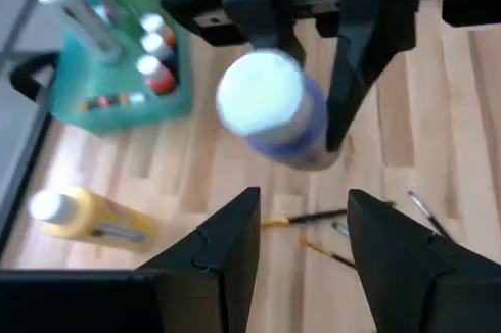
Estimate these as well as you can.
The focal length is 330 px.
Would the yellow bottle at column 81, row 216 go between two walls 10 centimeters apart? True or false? True.
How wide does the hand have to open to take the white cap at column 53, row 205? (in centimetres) Around 2.6 centimeters.
